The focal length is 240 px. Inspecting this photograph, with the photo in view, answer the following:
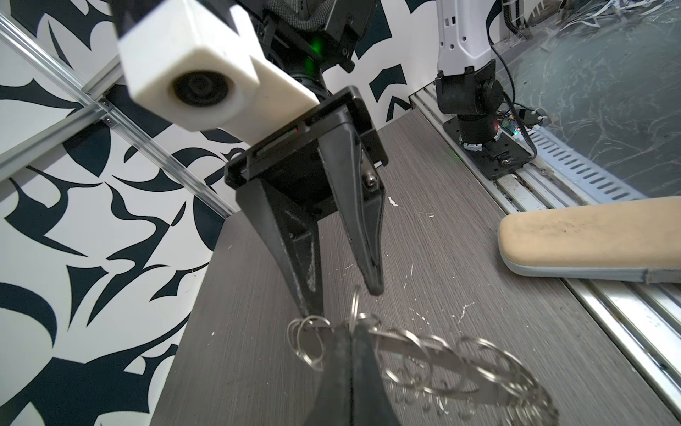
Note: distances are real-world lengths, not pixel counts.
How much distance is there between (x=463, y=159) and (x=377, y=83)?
360 mm

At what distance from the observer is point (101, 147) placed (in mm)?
600

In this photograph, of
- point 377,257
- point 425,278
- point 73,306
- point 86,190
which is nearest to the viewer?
point 377,257

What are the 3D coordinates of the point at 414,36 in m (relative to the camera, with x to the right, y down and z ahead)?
(0.170, -0.410, 0.626)

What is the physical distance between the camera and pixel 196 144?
728mm

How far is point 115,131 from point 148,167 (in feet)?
0.351

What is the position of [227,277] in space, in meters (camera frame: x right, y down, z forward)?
(-0.311, 0.176, 0.607)

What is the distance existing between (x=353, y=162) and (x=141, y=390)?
26.01 inches

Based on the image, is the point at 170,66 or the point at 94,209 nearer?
the point at 170,66

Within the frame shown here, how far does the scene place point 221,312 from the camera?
0.535 metres

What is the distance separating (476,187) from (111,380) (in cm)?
74.8

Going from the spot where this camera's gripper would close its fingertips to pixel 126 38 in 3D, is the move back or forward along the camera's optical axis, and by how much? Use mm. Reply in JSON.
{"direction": "back", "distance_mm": 23}

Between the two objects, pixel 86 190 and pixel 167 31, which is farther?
pixel 86 190

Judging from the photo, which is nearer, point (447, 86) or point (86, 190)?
point (447, 86)

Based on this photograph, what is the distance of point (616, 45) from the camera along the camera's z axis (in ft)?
1.445

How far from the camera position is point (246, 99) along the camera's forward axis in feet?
0.313

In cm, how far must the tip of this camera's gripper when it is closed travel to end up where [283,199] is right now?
9.2

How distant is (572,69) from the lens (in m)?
0.459

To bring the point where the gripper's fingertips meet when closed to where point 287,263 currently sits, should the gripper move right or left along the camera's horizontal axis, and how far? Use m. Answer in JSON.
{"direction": "left", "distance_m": 0.031}

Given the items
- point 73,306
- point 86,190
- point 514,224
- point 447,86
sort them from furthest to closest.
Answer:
point 86,190 → point 73,306 → point 447,86 → point 514,224

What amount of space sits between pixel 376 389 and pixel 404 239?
14.27 inches

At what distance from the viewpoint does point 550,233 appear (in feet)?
0.878

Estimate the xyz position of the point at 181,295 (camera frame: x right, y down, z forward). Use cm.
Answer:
(-44.0, 22.5, 62.2)

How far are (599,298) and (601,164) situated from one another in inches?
7.17

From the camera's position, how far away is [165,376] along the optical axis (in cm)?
52.0

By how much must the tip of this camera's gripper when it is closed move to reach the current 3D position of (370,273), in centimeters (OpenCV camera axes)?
(1.1, -2.0, 1.8)

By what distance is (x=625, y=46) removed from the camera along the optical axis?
43.0 centimetres
